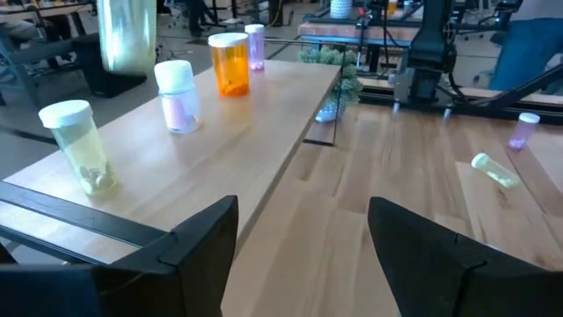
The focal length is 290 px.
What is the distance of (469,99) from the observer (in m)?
0.64

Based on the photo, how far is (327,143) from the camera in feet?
1.75

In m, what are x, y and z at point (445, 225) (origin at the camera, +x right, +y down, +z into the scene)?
(0.209, 0.083, 0.364)

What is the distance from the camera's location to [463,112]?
0.63 meters

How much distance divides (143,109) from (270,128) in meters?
0.15

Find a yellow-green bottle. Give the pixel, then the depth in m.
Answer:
[82,145], 0.185 m

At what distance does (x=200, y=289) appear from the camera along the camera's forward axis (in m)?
0.07

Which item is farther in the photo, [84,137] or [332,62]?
[332,62]

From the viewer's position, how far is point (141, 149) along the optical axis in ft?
0.82

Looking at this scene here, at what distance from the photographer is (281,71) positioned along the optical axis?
43.0 centimetres

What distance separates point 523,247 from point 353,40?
4.964 ft

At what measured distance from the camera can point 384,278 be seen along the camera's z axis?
30.4cm

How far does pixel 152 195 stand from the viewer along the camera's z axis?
199mm

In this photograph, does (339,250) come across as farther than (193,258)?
Yes

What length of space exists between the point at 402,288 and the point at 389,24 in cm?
176.6

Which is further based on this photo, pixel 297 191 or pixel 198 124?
pixel 297 191

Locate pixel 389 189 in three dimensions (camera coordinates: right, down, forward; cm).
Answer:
(15.8, 4.3, 42.4)

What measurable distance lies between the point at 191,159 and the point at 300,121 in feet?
0.38
